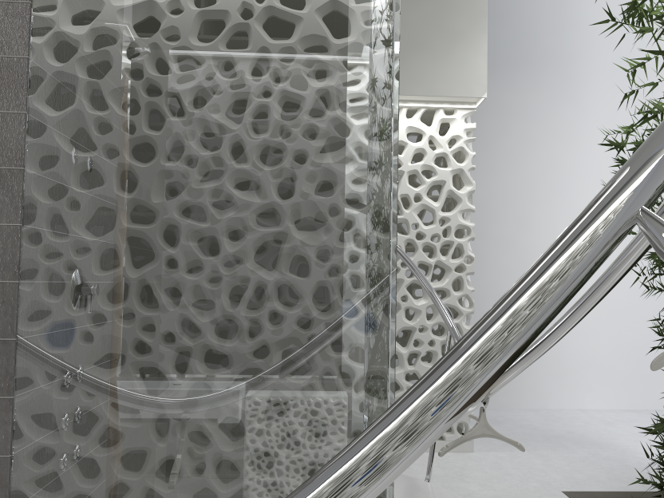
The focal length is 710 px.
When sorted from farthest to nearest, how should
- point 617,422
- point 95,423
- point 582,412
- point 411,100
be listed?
point 582,412, point 617,422, point 411,100, point 95,423

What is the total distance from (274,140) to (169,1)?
1.39 ft

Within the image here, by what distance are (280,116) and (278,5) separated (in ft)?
0.90

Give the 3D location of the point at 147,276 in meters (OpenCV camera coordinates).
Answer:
(-0.43, 0.06, 1.68)

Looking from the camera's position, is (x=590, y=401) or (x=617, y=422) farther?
(x=590, y=401)

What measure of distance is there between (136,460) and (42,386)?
28 cm

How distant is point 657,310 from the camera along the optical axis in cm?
871

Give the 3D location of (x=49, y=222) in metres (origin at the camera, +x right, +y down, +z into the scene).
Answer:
(-0.66, -0.06, 1.68)

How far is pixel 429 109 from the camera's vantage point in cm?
653

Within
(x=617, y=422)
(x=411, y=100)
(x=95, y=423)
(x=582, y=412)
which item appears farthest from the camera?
(x=582, y=412)

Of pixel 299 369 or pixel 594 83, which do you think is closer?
pixel 299 369

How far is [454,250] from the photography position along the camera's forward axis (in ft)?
22.2

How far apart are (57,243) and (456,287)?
5.35m

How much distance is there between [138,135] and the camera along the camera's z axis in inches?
66.8

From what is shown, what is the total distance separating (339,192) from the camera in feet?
5.59

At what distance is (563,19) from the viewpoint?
8.85 meters

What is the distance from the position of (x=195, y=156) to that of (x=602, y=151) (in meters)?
8.07

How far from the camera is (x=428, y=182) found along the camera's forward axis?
21.1ft

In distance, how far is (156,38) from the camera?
67.4 inches

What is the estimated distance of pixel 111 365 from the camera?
1.67 m

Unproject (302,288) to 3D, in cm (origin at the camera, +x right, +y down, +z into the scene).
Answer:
(-7, 9, 169)

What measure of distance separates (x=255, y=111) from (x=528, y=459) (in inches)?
206

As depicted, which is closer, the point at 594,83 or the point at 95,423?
the point at 95,423
